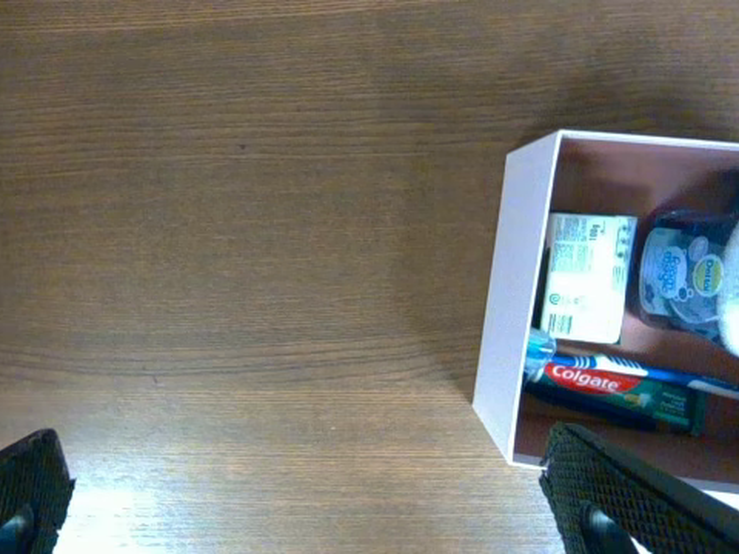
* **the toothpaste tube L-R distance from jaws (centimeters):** 23.4 right
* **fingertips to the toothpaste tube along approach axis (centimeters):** 20.6
